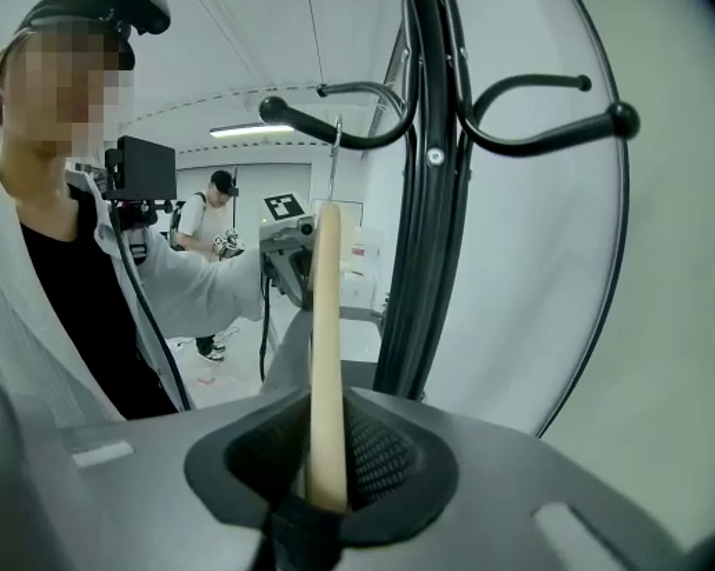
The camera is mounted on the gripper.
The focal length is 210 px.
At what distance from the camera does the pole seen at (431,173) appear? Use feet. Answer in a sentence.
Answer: Seen from the camera, the pole seen at (431,173) lies at a depth of 0.5 ft.
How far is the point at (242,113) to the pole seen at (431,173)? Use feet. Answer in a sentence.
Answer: The segment joining the point at (242,113) and the pole seen at (431,173) has a length of 11.5 ft.
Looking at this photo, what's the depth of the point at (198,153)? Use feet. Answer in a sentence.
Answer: The camera sees the point at (198,153) at a depth of 11.0 ft.
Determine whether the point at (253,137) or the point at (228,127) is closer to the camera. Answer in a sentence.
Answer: In this photo, of the point at (253,137) and the point at (228,127), the one closer to the camera is the point at (228,127).
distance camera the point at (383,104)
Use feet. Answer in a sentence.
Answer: From the viewpoint of this photo, the point at (383,104) is 6.2 ft away.
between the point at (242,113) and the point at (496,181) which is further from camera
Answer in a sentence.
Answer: Of the point at (242,113) and the point at (496,181), the one sitting further away is the point at (242,113).
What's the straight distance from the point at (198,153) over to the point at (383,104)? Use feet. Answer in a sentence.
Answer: Going straight from the point at (198,153) to the point at (383,104) covers 13.6 ft.
